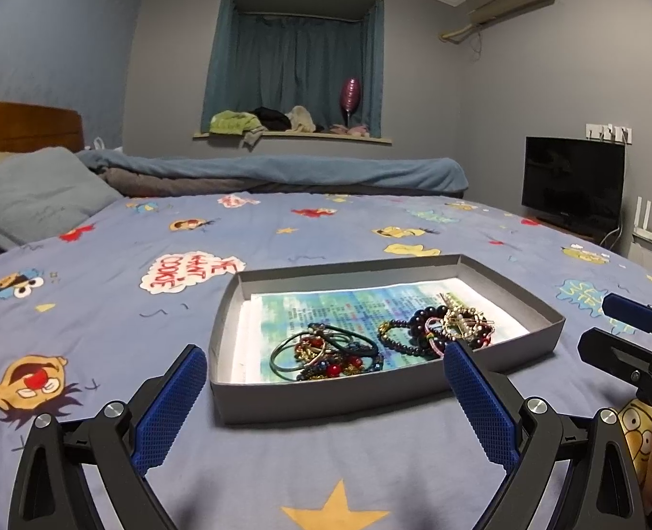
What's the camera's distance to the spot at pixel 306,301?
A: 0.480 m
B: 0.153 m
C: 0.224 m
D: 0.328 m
D
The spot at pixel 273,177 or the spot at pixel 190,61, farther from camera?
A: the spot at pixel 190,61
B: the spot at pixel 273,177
A
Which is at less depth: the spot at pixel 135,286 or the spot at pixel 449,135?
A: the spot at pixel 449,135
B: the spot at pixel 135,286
B
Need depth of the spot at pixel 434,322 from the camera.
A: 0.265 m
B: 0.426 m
A
